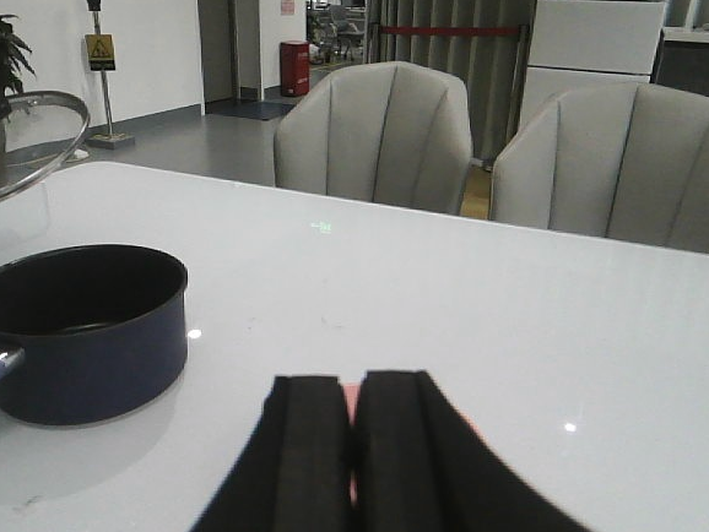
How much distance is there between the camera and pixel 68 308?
22.14 inches

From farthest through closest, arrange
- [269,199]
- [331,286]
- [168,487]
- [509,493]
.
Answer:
[269,199], [331,286], [168,487], [509,493]

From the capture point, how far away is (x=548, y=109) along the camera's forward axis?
1266 millimetres

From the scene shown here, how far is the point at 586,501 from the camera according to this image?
422 millimetres

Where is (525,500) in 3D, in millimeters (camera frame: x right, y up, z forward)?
(22, -30, 80)

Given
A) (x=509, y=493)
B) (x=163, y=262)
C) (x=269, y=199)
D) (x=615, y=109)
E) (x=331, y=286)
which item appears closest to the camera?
(x=509, y=493)

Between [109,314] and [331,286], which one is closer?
[109,314]

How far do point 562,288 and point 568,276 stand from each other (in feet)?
0.132

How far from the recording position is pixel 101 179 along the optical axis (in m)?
1.042

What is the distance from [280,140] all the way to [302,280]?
78.1cm

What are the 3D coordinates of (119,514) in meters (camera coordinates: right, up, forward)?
(-0.152, -0.161, 0.393)

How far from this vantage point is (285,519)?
8.0 centimetres

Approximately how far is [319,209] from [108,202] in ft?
1.080

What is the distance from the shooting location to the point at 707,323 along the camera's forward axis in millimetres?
660

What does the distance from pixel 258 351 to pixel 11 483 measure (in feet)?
0.738

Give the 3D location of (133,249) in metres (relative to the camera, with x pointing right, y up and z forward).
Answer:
(-0.211, 0.016, 0.572)

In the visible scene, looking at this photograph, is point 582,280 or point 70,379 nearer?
point 70,379

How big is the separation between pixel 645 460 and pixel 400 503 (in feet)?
1.465

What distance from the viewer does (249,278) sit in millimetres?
714

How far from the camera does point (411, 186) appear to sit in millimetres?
1422

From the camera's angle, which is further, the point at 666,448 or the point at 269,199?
the point at 269,199

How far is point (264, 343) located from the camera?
1.923 ft

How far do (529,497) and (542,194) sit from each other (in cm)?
126.4
